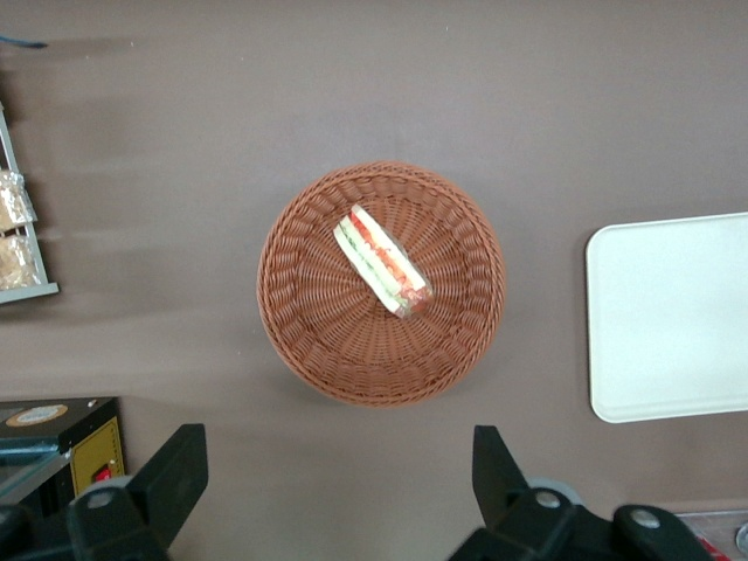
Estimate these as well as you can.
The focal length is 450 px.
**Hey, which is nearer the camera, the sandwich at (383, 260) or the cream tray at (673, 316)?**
sandwich

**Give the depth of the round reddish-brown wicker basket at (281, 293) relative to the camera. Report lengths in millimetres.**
559

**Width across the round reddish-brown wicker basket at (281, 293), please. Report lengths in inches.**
11.4

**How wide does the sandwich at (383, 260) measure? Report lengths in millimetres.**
53

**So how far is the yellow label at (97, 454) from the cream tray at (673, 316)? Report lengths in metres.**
0.755

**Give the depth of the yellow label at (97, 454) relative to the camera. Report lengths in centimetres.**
55.4

